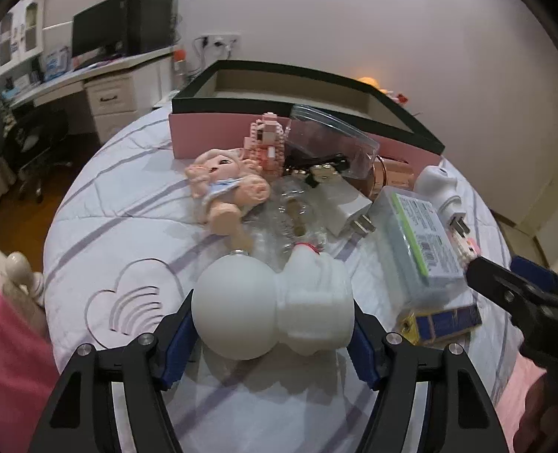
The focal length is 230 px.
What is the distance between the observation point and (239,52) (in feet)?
3.370

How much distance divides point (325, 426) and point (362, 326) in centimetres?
5.5

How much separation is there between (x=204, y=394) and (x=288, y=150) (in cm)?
15.1

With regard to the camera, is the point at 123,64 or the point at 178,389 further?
the point at 123,64

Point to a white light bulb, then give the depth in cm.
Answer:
(273, 308), 8.0 cm

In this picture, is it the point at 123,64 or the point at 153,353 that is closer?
the point at 153,353

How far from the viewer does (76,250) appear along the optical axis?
0.358 ft

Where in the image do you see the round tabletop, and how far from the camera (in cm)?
(124, 219), 13.3 cm

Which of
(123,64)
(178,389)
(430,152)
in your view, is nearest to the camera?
(178,389)

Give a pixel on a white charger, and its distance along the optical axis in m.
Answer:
(347, 209), 0.152 m

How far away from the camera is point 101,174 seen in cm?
15.9

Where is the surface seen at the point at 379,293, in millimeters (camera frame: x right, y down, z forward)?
(64, 42, 131)

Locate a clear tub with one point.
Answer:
(328, 141)

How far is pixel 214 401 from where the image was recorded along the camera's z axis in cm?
7.8

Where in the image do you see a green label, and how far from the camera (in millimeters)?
(411, 235), 129 millimeters

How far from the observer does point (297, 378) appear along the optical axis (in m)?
0.091

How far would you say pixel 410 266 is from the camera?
4.77 inches

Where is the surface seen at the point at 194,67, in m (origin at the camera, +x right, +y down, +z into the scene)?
(-0.497, -0.973, 1.070)

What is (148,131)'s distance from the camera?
21.6cm

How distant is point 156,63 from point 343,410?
1.331 meters

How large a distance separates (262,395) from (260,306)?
0.048m

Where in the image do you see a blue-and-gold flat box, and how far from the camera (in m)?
(443, 319), 0.110 m

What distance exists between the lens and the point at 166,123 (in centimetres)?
23.3
